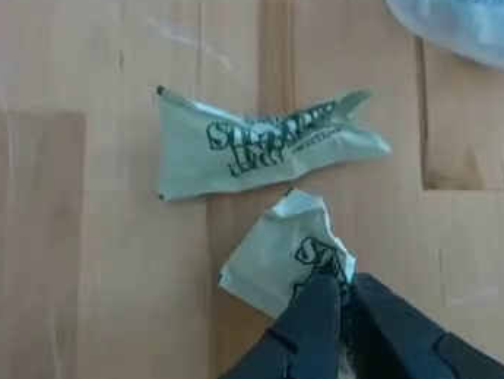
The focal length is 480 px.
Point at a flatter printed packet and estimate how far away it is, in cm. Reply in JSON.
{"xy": [289, 249], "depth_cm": 11.3}
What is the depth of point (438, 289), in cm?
12.5
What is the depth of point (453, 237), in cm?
12.8
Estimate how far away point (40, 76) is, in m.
0.119
